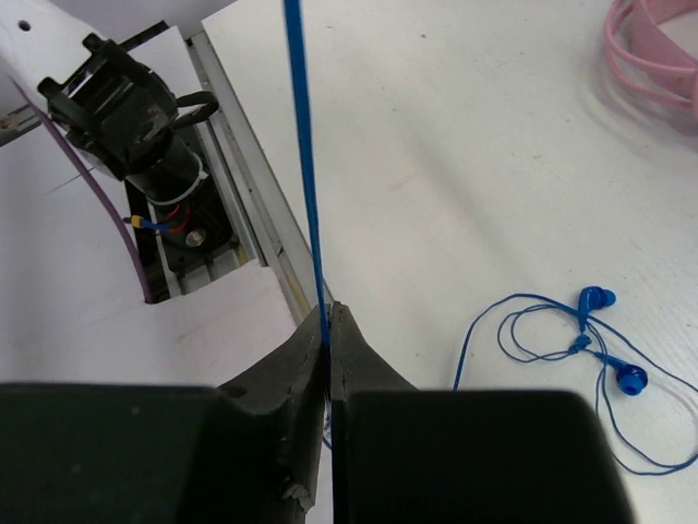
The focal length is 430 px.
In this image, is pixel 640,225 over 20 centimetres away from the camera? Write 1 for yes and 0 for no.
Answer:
1
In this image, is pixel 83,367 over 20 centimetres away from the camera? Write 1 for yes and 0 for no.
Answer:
1
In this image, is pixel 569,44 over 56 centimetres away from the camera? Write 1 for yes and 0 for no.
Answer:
0
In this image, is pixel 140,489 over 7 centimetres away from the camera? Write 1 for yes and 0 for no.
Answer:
0
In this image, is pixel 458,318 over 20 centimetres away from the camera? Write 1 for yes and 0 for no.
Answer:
1
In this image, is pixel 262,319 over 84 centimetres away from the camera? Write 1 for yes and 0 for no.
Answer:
0
